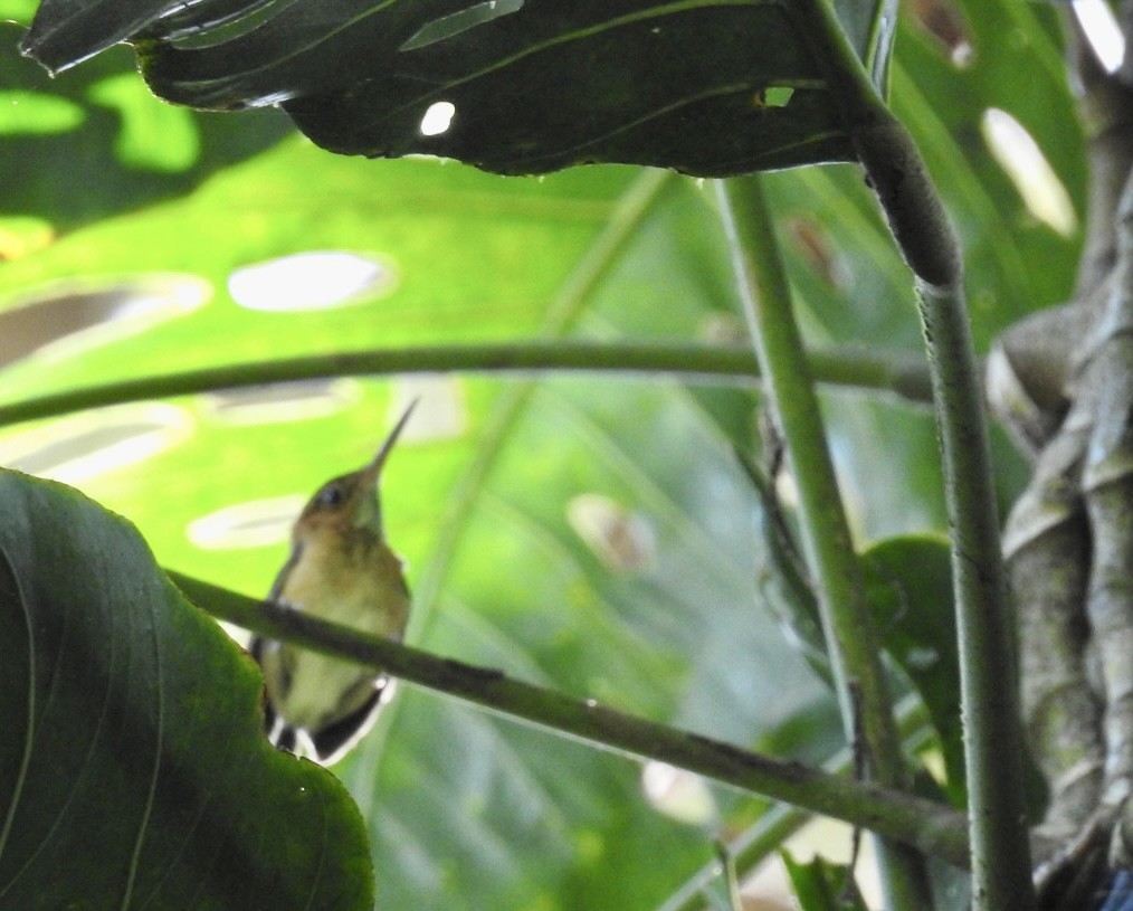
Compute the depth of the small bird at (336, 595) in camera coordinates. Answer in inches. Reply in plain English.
Along the camera's viewing axis, the small bird at (336, 595) is 22.3 in out.
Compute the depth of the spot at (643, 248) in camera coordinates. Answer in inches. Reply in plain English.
Along the camera's viewing axis, the spot at (643, 248) is 22.1 in out.
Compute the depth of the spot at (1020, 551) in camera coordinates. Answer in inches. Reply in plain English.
Along the camera's viewing axis, the spot at (1020, 551) is 15.3 in out.
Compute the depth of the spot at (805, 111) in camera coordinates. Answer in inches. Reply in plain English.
Along the camera's viewing axis, the spot at (805, 111) is 12.5 in out.
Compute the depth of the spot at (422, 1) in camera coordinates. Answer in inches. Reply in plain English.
Along the camera's viewing axis, the spot at (422, 1) is 12.6 in out.
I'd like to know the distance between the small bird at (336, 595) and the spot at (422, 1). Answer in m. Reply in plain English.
Going straight from the small bird at (336, 595) to the spot at (422, 1) covers 0.269 m.
